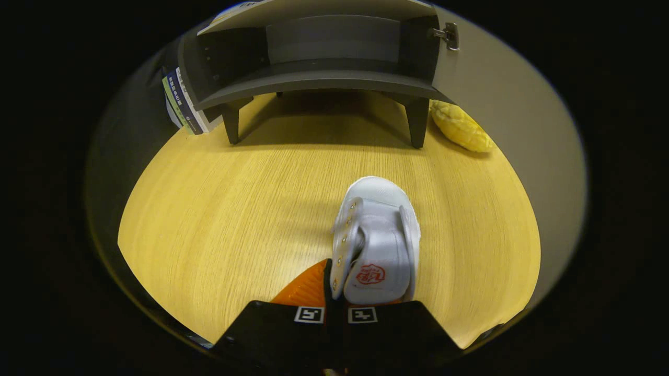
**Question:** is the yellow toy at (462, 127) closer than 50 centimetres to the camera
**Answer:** Yep

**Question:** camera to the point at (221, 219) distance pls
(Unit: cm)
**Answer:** 19.4 centimetres

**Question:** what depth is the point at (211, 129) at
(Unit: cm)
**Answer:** 32.4 centimetres

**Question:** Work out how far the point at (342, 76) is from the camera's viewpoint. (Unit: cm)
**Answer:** 15.0 centimetres

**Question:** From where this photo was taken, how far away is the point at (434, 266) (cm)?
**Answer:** 15.2 centimetres

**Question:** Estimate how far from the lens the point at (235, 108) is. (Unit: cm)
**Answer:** 21.7 centimetres

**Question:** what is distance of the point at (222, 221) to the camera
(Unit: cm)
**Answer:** 19.3 centimetres

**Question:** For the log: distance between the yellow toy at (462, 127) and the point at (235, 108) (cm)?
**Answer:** 39.6 centimetres

